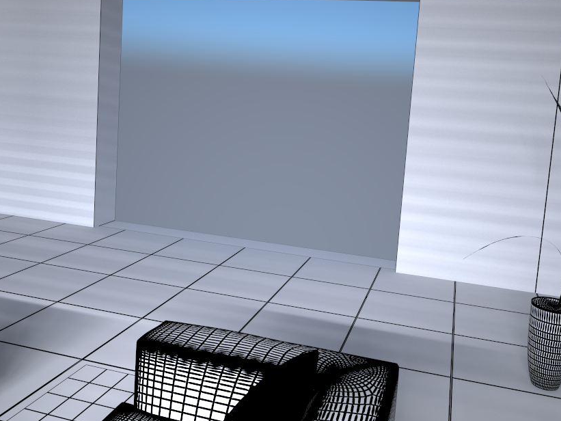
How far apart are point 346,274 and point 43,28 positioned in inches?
142

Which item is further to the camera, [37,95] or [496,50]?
[37,95]

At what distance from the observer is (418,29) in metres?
4.59

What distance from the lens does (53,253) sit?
4.86m

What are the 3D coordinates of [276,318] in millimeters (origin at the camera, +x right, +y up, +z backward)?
(-26, -674, -3856)

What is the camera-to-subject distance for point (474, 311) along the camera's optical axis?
4210 millimetres

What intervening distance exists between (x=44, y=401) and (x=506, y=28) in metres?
3.88

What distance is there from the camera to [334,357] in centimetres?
208

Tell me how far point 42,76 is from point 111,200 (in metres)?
1.35

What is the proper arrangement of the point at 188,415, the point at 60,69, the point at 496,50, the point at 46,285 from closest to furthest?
the point at 188,415 → the point at 46,285 → the point at 496,50 → the point at 60,69

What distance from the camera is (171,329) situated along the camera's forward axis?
87.5 inches

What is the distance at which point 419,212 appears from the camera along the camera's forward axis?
485cm

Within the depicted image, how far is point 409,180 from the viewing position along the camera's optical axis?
15.8 feet

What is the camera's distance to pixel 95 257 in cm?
485

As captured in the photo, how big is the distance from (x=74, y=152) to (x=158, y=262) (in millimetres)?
1623

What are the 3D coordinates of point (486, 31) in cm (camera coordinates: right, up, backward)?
(156, 135, -445)

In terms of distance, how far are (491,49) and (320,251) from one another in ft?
7.39

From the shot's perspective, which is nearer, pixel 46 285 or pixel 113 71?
pixel 46 285

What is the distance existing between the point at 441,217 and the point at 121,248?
8.72ft

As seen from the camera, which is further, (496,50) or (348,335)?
(496,50)

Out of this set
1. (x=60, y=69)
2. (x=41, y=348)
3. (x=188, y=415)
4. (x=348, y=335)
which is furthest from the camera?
(x=60, y=69)

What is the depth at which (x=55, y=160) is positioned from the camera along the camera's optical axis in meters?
5.76

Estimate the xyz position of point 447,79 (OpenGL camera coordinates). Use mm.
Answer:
(1294, 1014, -4598)
